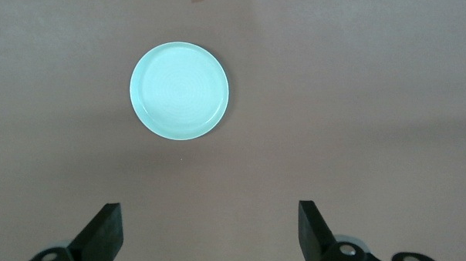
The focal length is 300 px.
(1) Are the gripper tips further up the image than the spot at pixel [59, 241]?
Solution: yes
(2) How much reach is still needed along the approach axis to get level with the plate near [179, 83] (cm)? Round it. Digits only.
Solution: 41
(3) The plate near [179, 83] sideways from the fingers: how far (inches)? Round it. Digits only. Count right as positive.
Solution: -3
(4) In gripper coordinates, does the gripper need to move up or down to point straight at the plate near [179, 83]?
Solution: up
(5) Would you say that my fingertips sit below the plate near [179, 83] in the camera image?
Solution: yes
